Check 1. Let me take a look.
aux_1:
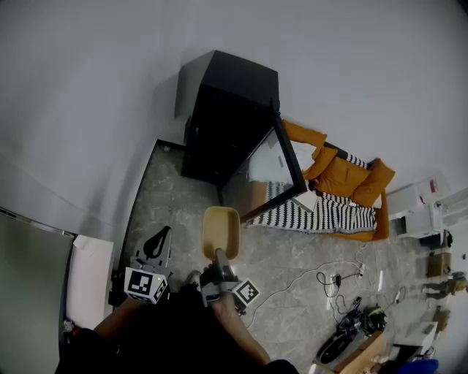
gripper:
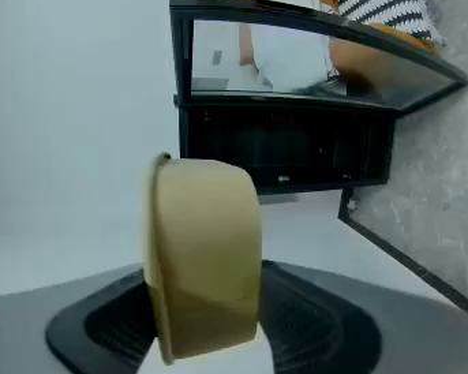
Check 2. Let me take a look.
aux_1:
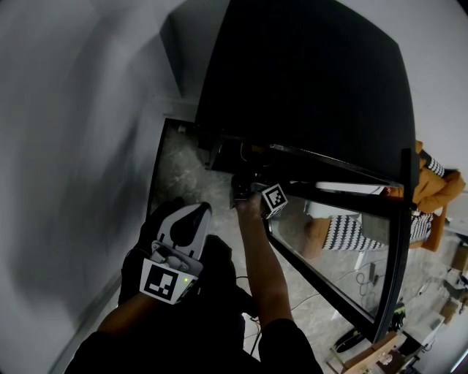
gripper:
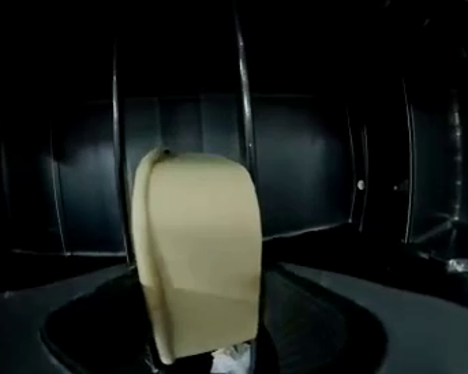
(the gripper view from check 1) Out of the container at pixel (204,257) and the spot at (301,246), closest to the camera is the container at pixel (204,257).
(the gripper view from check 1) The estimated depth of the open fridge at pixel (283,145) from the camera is 105cm.
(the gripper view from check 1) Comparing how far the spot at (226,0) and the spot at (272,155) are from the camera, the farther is the spot at (272,155).
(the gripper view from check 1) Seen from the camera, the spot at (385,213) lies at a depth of 102cm.
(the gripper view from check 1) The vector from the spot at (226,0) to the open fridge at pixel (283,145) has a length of 83cm.
